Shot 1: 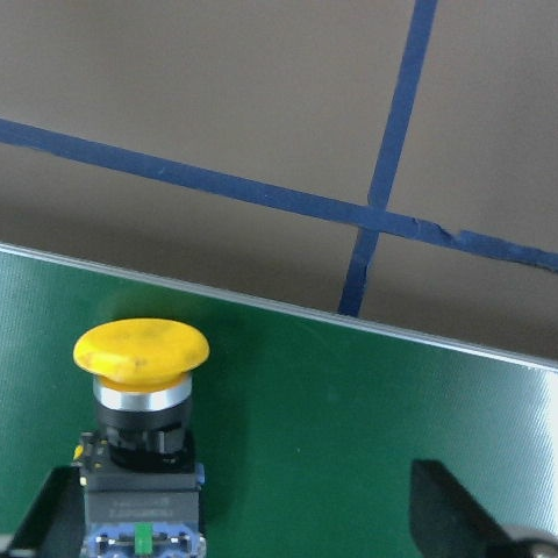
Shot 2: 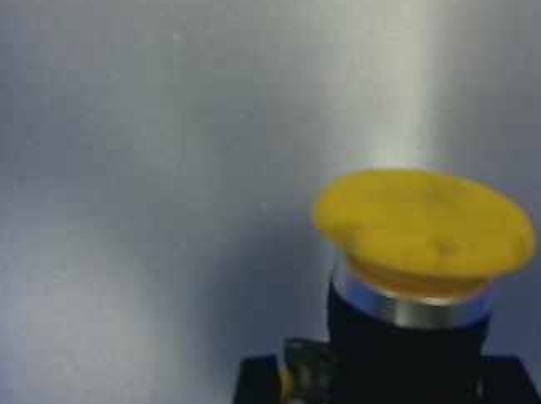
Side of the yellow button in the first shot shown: left.
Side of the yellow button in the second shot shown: right.
